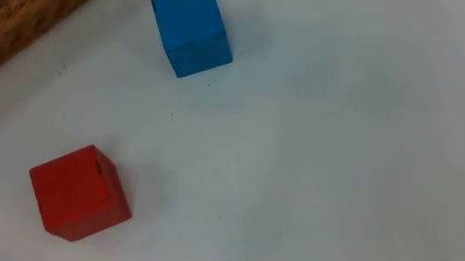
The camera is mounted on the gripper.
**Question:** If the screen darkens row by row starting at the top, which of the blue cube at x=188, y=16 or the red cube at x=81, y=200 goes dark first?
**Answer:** the blue cube

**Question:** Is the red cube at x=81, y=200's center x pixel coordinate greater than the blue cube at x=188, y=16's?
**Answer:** no

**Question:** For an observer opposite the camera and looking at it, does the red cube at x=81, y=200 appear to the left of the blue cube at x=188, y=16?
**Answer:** no

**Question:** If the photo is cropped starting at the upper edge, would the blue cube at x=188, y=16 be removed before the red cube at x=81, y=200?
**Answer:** yes

